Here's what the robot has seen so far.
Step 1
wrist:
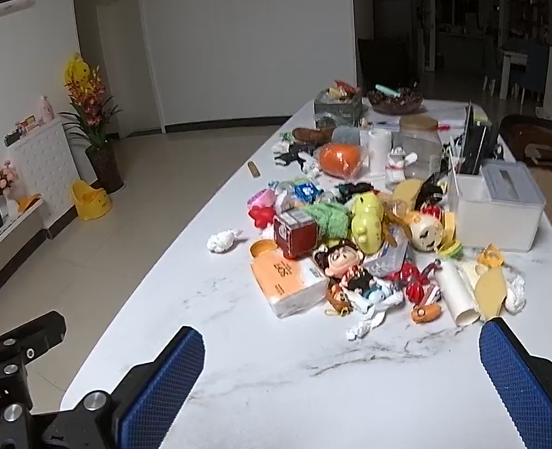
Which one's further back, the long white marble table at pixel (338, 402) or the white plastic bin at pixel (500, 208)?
the white plastic bin

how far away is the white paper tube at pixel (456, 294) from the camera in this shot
42.1 centimeters

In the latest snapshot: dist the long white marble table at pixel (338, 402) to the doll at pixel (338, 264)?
21.0 centimeters

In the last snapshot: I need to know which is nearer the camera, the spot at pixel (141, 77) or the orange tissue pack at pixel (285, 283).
the orange tissue pack at pixel (285, 283)

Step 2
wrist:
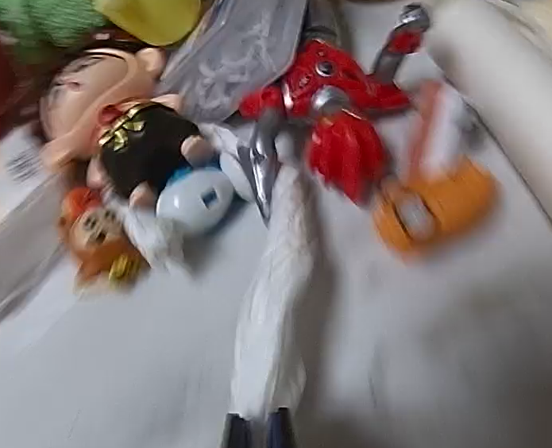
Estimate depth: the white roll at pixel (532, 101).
15.9 centimeters

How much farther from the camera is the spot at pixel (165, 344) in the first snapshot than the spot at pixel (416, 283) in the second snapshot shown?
31.8 centimeters

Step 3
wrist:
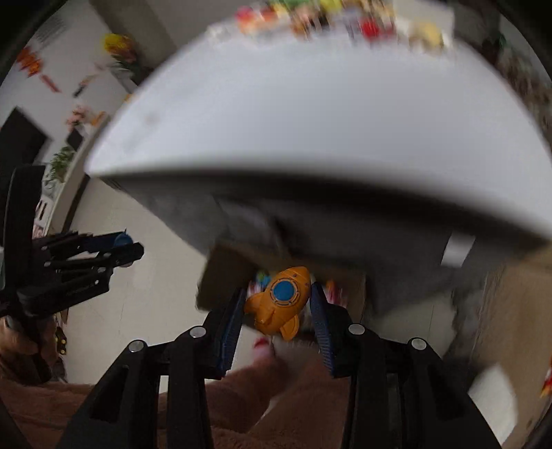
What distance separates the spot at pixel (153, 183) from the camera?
24.1 centimeters

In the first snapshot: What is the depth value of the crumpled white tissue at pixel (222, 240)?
64.8 centimeters

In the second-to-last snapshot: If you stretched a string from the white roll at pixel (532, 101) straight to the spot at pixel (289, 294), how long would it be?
11.5 centimeters

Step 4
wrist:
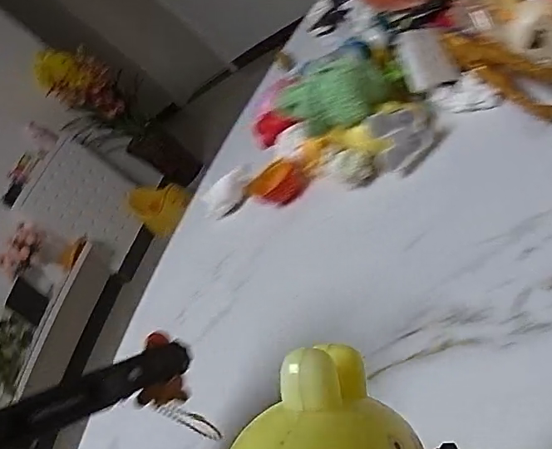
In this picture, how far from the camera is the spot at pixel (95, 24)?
416.7 centimeters

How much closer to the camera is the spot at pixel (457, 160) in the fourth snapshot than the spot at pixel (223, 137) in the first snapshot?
318.9 centimeters

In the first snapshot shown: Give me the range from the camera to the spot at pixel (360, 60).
313.6 centimeters

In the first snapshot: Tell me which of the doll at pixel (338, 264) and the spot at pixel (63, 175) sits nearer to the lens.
the doll at pixel (338, 264)

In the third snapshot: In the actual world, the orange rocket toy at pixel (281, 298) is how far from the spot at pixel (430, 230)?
18.0 centimeters

